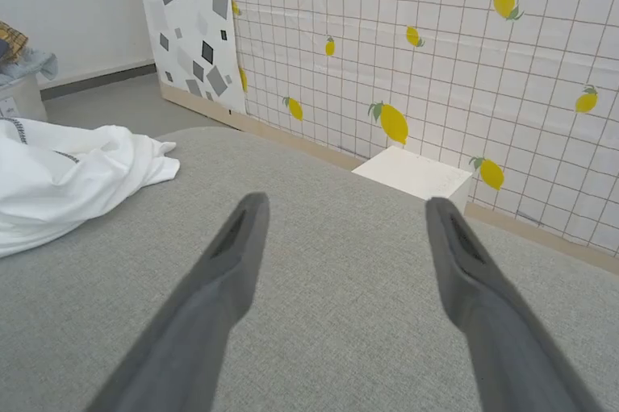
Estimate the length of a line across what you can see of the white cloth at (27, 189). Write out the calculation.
True size ≈ 11.2 cm
Opposite edges: (9, 119), (42, 244)
Size in the image = √((42 − 9)² + (244 − 119)²) = 129 px
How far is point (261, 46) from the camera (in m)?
1.20
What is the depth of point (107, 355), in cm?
24.9
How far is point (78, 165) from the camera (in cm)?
34.5
